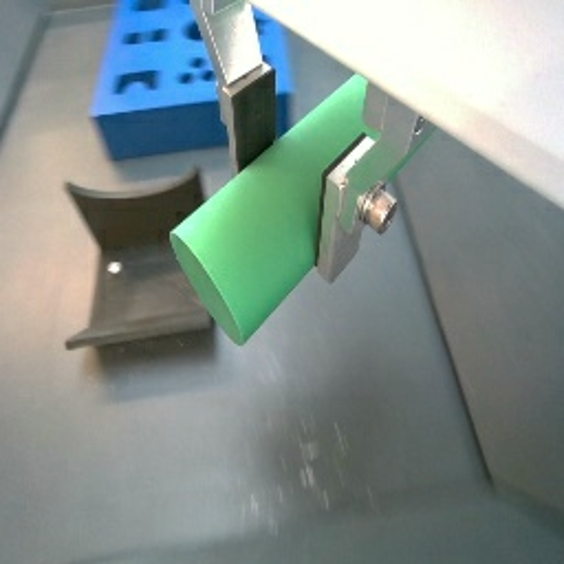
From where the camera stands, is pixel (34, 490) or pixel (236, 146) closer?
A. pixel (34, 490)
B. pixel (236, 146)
B.

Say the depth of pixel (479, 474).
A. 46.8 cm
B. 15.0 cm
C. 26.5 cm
C.

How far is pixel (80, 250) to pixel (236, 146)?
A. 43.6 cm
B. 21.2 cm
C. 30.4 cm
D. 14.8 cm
C.

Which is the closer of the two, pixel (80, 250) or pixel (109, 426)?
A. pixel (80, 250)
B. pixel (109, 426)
B.

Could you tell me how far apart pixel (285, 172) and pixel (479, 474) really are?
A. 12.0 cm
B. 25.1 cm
B.

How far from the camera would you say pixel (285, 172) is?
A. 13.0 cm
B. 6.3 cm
A.

